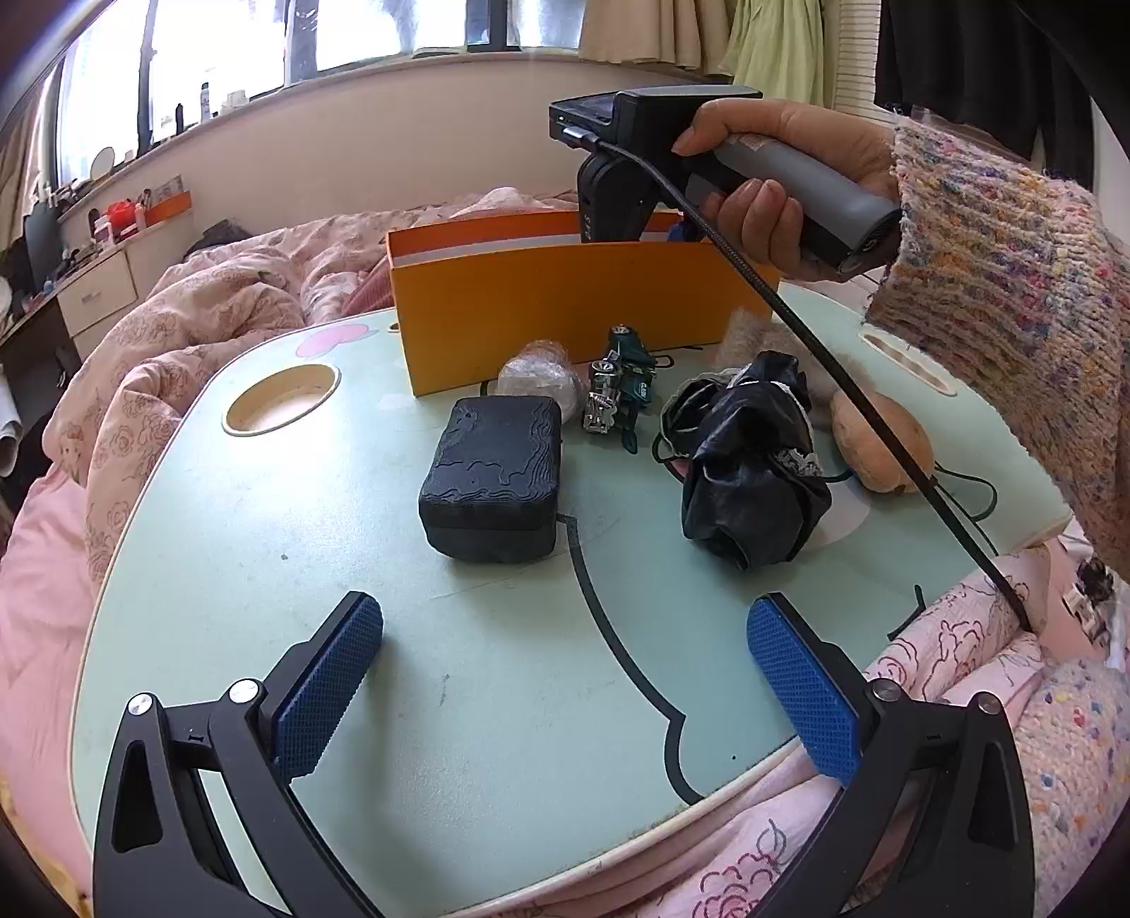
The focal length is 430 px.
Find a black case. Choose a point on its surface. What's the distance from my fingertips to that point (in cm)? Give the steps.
Where the fingertips would meet: at (558, 598), depth: about 13.1 cm
Black case: at (494, 481), depth: about 12.7 cm
Forward = object depth - fingertip depth = 12.7 - 13.1 = -0.4 cm
Right of the fingertips: about -1.9 cm
Down from the fingertips: about -3.6 cm
Total distance = sqrt(forward^2 + right^2 + down^2) = sqrt((-0.4)^2 + (-1.9)^2 + (-3.6)^2) = 4.1 cm
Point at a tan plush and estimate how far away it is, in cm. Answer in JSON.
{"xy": [865, 455], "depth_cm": 15.5}
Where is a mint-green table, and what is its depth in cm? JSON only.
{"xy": [494, 670], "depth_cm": 11.3}
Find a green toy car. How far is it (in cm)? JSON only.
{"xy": [622, 389], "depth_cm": 16.7}
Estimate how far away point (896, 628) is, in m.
0.117
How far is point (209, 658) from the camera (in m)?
0.100
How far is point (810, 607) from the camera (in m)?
0.127
